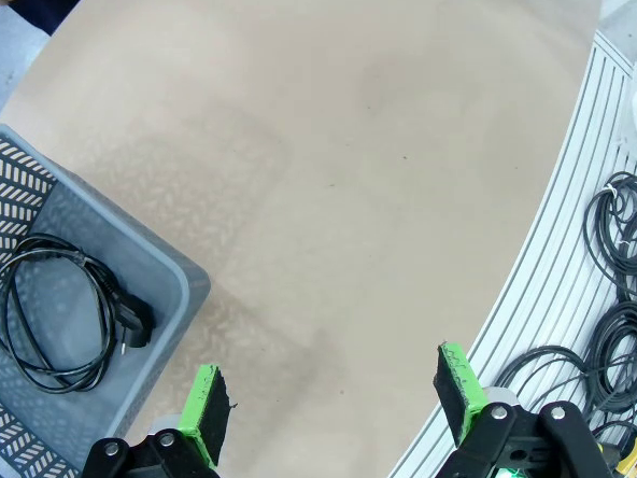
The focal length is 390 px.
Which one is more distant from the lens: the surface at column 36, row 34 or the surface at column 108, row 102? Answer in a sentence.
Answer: The surface at column 36, row 34 is deeper.
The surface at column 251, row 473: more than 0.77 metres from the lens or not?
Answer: Nope.
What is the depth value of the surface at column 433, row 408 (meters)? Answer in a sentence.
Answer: I'd say 0.367 metres.
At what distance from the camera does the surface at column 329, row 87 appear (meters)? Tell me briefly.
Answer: 0.372 metres from the camera.
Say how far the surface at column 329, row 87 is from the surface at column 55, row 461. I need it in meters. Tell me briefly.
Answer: Roughly 0.501 metres in a straight line.
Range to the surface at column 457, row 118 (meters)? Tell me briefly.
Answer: Close to 0.383 metres.
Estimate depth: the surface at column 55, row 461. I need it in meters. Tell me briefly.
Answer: Roughly 0.307 metres from the viewpoint.
